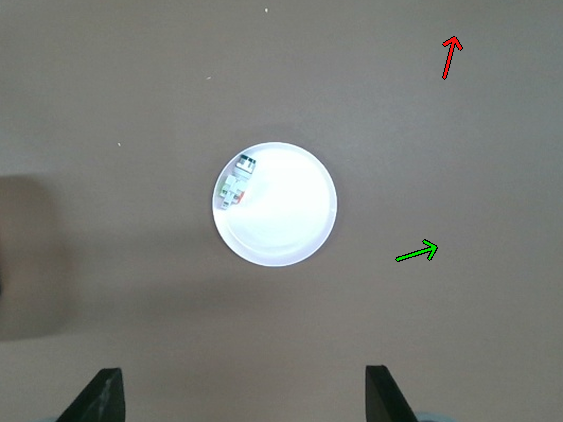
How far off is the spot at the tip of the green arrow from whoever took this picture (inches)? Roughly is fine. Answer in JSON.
{"value_in": 25}
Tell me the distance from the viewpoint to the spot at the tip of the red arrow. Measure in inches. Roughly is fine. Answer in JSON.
{"value_in": 24}
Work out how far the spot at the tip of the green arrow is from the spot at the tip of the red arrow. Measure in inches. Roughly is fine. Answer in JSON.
{"value_in": 12}
